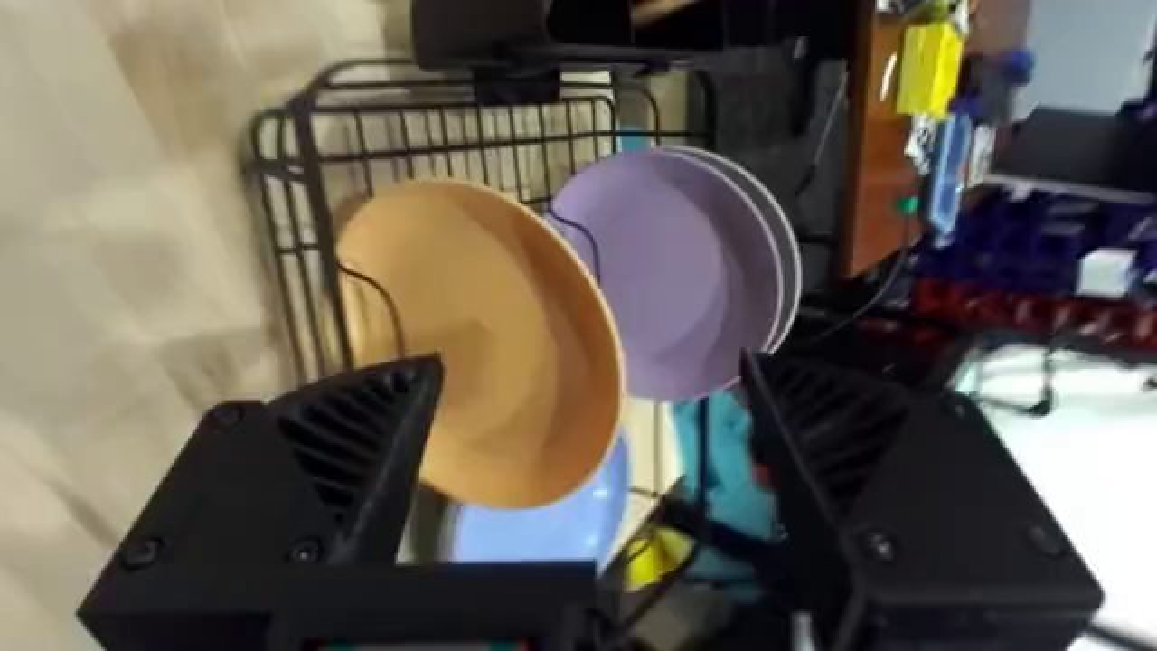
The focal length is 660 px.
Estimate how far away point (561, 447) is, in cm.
33.9
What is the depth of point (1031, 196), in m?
3.85
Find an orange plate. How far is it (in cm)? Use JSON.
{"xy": [481, 335], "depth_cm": 34.1}
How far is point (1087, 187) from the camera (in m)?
2.12
